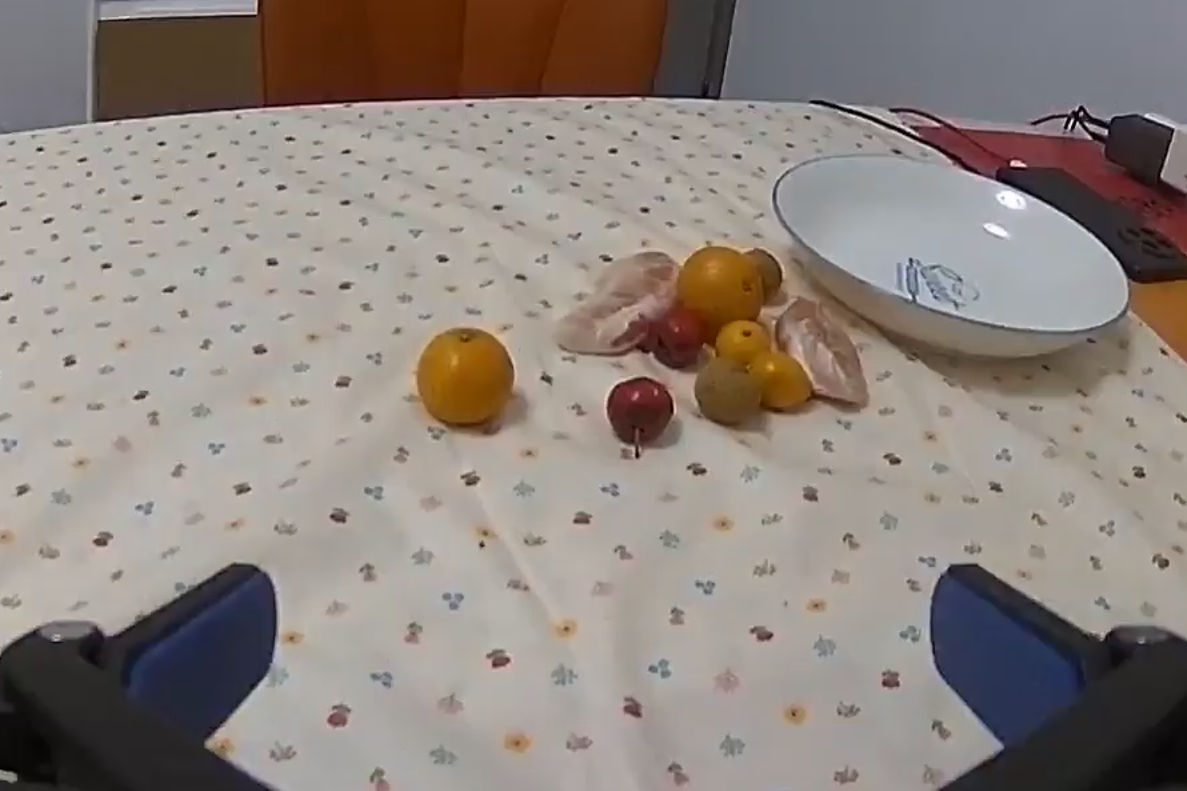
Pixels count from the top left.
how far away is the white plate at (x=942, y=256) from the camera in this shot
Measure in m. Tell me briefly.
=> Around 0.573 metres.
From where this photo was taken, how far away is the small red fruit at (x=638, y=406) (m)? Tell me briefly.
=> About 0.395 metres from the camera.
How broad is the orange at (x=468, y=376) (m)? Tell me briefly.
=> Somewhere near 0.038 metres.
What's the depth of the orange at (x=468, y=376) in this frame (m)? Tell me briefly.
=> Approximately 0.387 metres.
